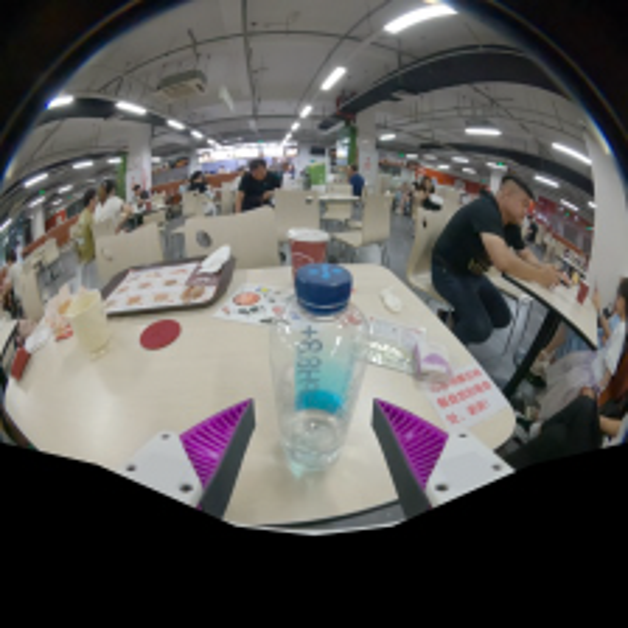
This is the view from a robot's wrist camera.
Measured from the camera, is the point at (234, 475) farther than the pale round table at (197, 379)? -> No.
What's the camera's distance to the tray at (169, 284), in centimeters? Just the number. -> 54.9
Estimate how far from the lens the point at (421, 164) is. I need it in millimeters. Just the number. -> 6653
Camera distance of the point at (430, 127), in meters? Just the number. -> 4.725
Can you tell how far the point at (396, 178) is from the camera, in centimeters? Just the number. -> 605.2
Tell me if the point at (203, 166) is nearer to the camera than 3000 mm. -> No.
